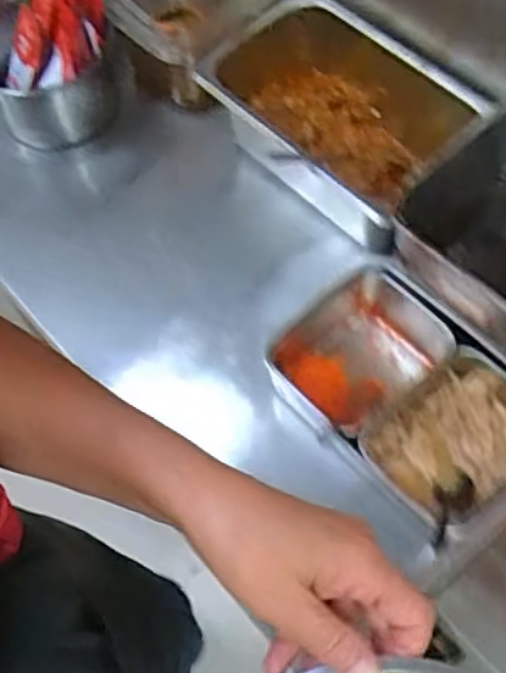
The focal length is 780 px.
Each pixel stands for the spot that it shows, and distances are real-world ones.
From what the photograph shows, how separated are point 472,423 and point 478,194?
0.229 metres

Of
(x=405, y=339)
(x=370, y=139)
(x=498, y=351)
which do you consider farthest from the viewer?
(x=370, y=139)

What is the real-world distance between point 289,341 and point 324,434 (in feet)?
0.382

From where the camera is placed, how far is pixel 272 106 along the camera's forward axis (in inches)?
31.84

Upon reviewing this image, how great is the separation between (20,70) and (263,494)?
0.659m

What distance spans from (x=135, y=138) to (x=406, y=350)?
0.394m

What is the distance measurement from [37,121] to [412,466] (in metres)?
0.551

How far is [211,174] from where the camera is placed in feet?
2.803

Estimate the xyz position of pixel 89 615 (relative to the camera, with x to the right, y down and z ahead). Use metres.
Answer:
(-0.108, 0.185, 0.501)

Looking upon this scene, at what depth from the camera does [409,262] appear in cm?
67.6

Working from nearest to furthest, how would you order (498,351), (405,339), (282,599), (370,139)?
(282,599)
(498,351)
(405,339)
(370,139)

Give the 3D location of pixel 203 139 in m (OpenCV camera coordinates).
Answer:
(-0.054, -0.208, 0.861)

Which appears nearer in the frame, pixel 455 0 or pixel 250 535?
pixel 250 535

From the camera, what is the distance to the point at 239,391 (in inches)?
28.02

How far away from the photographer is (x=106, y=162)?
0.892 meters

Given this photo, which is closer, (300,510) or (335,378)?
(300,510)

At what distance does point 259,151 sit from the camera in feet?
2.686

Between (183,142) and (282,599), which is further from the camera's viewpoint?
(183,142)

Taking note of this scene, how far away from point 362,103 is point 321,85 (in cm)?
4.6

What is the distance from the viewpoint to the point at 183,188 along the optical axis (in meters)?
0.865

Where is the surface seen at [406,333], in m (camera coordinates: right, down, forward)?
(0.137, -0.001, 0.712)

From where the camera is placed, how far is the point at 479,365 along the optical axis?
0.653 m

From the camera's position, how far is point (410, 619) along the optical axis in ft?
1.149
